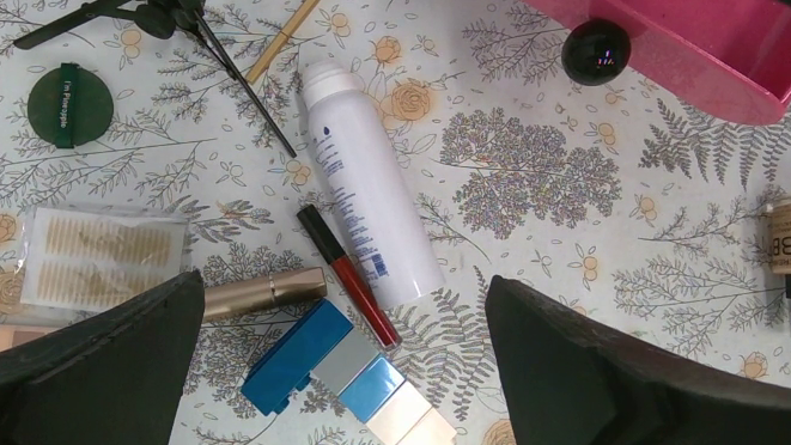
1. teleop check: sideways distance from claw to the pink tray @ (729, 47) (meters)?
Right 0.195 meters.
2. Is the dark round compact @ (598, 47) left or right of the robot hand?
Right.
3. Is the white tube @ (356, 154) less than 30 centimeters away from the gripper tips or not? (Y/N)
Y.
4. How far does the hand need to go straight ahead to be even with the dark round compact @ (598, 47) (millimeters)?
135 millimeters.
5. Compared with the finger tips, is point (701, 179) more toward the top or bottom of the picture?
Top.
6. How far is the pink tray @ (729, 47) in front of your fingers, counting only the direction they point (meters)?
0.155 meters.
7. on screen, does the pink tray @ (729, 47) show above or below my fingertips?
Above.
